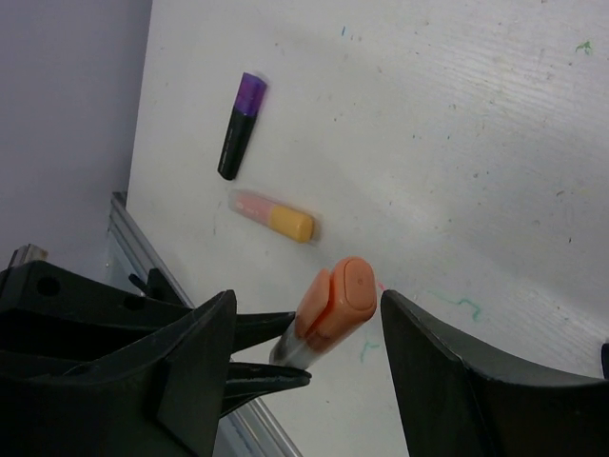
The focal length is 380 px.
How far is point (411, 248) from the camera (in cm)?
25.2
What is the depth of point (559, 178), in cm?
18.8
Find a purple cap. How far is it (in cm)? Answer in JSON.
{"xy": [250, 93], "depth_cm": 34.0}
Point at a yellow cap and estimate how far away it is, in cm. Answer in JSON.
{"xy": [274, 215], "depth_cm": 32.6}
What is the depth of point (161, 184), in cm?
52.0
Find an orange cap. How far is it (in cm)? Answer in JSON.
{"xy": [338, 305], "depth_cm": 12.1}
